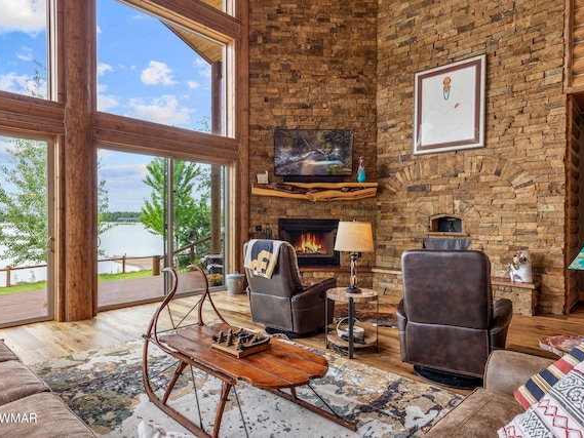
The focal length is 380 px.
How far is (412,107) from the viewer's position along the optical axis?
21.0 feet

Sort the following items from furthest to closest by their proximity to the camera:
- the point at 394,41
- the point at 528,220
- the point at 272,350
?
the point at 394,41
the point at 528,220
the point at 272,350

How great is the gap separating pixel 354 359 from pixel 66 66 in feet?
15.2

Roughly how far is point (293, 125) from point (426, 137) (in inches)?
88.0

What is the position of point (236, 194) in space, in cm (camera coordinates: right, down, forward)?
(-96, -43, 658)

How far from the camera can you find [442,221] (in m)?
6.27

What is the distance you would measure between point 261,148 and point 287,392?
4753mm

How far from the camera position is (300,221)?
22.1 feet

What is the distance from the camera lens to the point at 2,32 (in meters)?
4.37

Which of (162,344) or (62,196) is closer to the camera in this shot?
(162,344)

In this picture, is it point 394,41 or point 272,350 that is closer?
point 272,350

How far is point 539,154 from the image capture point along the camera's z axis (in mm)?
5233

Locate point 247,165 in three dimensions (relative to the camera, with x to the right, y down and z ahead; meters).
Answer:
(-0.78, -0.94, 6.70)

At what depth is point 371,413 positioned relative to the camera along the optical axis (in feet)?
8.00

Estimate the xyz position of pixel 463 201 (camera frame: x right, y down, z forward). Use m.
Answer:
(2.61, -0.27, 5.89)

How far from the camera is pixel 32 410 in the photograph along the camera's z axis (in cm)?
154

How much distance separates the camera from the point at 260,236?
668 centimetres

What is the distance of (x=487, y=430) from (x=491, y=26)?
5.94 meters

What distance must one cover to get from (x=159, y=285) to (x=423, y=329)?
168 inches

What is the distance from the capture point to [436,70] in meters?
6.12

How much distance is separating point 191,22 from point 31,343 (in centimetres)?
503

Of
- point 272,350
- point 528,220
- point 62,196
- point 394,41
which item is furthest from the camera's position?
point 394,41

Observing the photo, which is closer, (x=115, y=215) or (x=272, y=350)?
(x=272, y=350)
